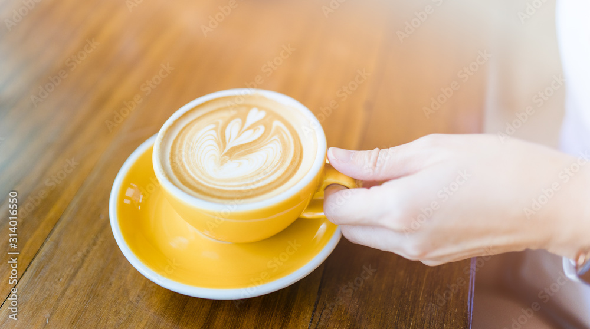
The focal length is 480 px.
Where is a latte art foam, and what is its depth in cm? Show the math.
Pixel: (236, 151)
Edges: (167, 153), (315, 150)
Apparent size = √((315 - 167)² + (153 - 150)²) = 148 px
Actual size ≈ 9.3 cm
Distance from the camera = focal length · actual size / apparent size = 480 · 9.3 / 148 = 30.2 cm
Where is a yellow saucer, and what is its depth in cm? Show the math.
Pixel: (203, 253)
Edges: (109, 214), (309, 272)
Apparent size = √((309 - 109)² + (272 - 214)²) = 208 px
Actual size ≈ 12.6 cm
Distance from the camera = focal length · actual size / apparent size = 480 · 12.6 / 208 = 29.1 cm
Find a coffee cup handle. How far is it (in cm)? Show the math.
Pixel: (319, 194)
Edges: (304, 217), (343, 173)
Apparent size = √((343 - 304)² + (217 - 173)²) = 59 px
Actual size ≈ 3.6 cm
Distance from the camera = focal length · actual size / apparent size = 480 · 3.6 / 59 = 29.3 cm
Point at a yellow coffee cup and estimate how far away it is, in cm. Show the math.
Pixel: (258, 211)
Edges: (164, 195), (354, 179)
Apparent size = √((354 - 164)² + (195 - 179)²) = 191 px
Actual size ≈ 10.9 cm
Distance from the camera = focal length · actual size / apparent size = 480 · 10.9 / 191 = 27.4 cm
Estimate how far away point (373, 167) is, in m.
0.286
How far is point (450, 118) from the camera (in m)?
0.384
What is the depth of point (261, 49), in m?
0.415
